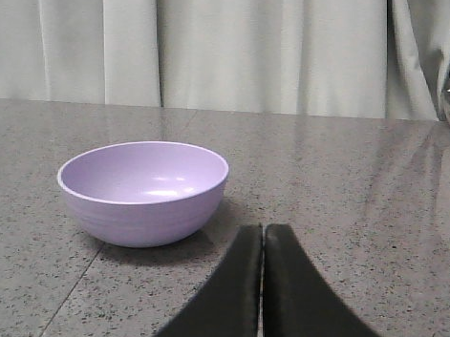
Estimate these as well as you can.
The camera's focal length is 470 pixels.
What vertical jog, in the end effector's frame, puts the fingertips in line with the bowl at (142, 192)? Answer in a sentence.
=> In gripper coordinates, the vertical correction needed to align with the bowl at (142, 192) is 13.0 centimeters down.
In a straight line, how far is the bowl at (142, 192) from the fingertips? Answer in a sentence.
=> Measured from the fingertips, the bowl at (142, 192) is 33.8 centimeters away.
